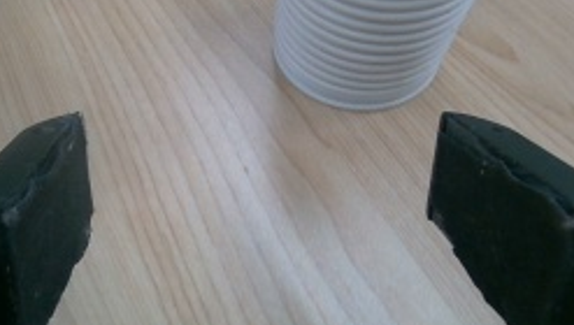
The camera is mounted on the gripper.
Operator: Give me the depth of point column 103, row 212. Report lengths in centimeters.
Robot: About 18.3cm
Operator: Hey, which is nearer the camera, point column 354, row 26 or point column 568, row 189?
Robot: Point column 568, row 189
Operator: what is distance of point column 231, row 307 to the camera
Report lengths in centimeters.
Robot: About 17.2cm
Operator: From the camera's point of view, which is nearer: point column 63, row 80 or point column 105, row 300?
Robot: Point column 105, row 300
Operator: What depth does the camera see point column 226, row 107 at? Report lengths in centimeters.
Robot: About 20.7cm
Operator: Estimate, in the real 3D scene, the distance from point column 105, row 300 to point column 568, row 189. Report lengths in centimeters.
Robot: About 14.3cm
